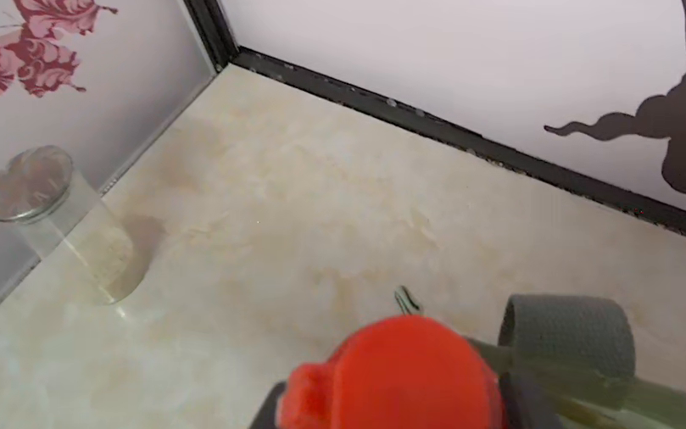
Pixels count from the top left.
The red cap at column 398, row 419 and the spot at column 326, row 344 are 47 cm apart.
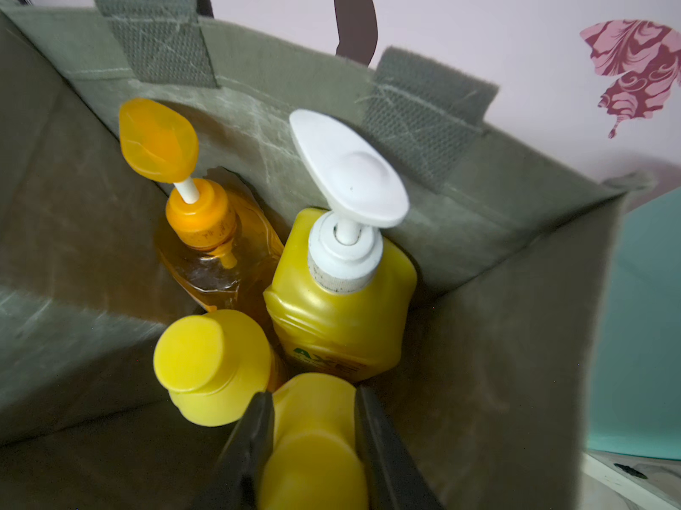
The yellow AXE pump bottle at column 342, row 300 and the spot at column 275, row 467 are 9 cm apart.
